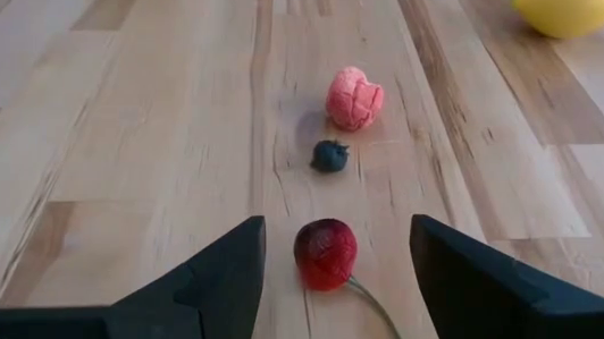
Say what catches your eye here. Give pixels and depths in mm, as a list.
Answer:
- small dark berry [330, 157]: 161 mm

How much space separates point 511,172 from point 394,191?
0.185ft

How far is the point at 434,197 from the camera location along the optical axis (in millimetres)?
159

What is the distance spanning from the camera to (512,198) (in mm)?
159

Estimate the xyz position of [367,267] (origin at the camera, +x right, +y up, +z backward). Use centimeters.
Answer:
(2.5, -3.7, -13.9)

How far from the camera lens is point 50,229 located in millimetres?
149

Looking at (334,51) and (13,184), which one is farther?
(334,51)

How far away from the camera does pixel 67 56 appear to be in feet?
0.729

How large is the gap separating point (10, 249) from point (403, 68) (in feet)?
0.680

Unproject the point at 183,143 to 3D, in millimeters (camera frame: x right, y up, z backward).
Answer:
(-57, 13, -179)

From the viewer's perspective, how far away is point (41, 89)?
0.203 metres

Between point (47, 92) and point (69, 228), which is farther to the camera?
point (47, 92)

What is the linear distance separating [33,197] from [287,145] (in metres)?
0.112

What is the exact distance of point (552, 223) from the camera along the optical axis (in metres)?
0.151

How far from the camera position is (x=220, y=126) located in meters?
0.186

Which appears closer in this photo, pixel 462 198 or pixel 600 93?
pixel 462 198

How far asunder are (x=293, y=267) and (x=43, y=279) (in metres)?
0.091

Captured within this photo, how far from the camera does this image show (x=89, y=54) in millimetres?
223
